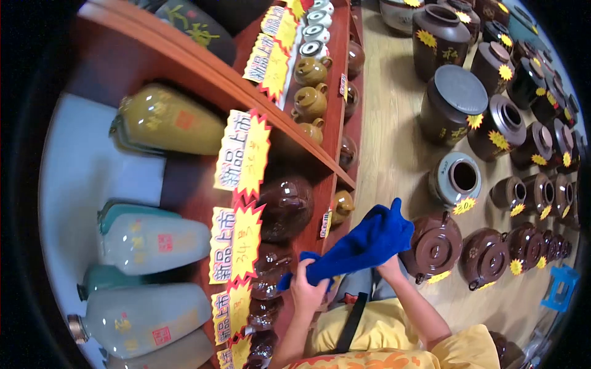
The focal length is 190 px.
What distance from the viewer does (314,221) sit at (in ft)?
2.48

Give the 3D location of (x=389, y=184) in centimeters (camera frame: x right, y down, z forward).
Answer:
(53.6, -6.4, 110.3)

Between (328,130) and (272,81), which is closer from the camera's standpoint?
(272,81)

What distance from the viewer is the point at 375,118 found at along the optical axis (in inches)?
44.85

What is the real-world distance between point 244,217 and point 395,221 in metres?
0.31

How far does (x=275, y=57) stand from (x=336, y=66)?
604 mm

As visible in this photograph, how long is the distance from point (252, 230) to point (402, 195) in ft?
3.34

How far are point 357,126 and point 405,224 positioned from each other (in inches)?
40.32

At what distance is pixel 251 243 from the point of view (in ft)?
1.06

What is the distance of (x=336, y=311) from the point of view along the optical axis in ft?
1.55

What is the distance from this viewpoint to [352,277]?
74.9 centimetres

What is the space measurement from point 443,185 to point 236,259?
2.959 feet

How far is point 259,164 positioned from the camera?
324 millimetres

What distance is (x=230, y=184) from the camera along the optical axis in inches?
10.41

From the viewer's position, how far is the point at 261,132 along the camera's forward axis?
1.015ft

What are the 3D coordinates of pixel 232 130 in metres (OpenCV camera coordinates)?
(-0.107, -0.097, 0.260)

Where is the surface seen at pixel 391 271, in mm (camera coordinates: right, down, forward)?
(181, 159, 338)

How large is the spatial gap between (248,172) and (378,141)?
1.06 m

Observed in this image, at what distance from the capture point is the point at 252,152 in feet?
0.97
